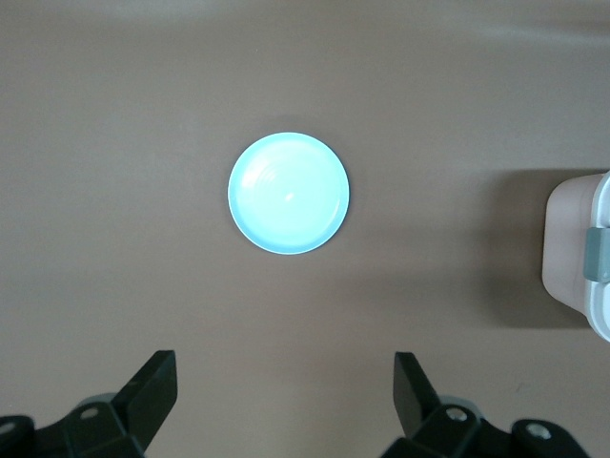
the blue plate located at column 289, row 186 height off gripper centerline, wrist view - 0.098 meters up.
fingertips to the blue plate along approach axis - 0.424 meters.
